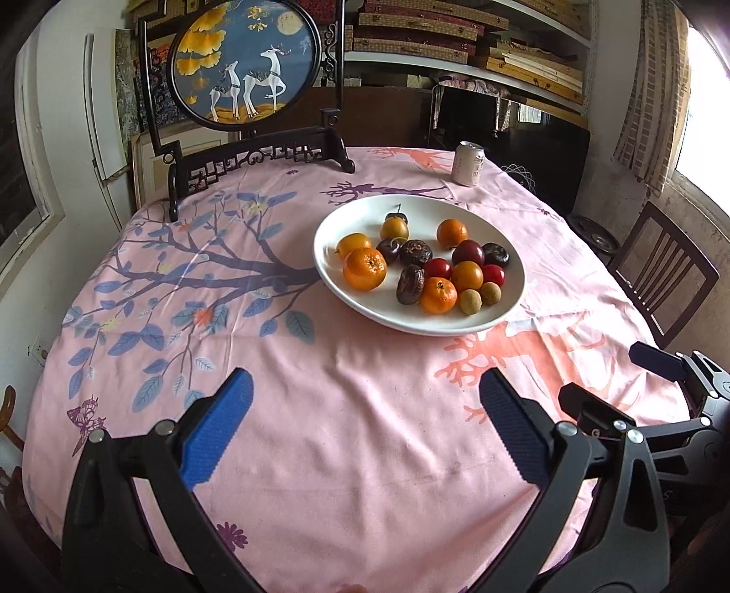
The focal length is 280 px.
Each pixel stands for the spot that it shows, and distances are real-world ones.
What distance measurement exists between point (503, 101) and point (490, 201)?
3.064ft

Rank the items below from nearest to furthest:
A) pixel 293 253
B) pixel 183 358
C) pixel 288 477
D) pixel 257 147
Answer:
pixel 288 477, pixel 183 358, pixel 293 253, pixel 257 147

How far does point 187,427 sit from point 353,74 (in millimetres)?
1467

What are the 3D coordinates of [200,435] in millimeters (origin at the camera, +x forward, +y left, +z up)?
(66, 51, -45)

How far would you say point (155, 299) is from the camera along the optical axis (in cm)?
27.9

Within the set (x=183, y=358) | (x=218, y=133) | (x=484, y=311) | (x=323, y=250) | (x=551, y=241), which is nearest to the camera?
(x=183, y=358)

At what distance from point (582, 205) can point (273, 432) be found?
1788 mm

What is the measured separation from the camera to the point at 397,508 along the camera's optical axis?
15.2 centimetres

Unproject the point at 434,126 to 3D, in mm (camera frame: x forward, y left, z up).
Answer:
(1045, -300, 709)

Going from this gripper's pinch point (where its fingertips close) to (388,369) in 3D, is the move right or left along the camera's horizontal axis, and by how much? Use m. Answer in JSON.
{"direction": "right", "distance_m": 0.021}

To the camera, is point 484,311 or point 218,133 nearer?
point 484,311

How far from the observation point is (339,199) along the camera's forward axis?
1.478 ft

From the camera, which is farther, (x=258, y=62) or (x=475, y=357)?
(x=258, y=62)

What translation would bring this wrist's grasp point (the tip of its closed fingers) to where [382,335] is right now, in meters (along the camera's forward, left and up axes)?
(0.136, -0.017, -0.010)

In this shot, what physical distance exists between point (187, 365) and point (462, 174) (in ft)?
1.906

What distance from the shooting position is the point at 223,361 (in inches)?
9.12

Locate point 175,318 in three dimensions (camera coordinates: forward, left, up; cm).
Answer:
(26.2, 21.2, -3.2)

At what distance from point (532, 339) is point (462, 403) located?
11.9 centimetres

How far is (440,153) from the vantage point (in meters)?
0.701

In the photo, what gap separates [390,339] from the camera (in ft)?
0.867

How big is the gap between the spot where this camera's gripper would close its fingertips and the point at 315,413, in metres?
0.107

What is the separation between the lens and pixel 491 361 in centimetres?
24.8

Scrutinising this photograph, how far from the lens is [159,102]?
903 mm

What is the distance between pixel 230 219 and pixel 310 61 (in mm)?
364

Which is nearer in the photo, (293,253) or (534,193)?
(293,253)

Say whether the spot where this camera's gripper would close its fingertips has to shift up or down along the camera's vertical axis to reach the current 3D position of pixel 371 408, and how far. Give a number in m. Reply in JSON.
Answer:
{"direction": "down", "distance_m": 0.061}

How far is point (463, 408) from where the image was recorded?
0.214 metres
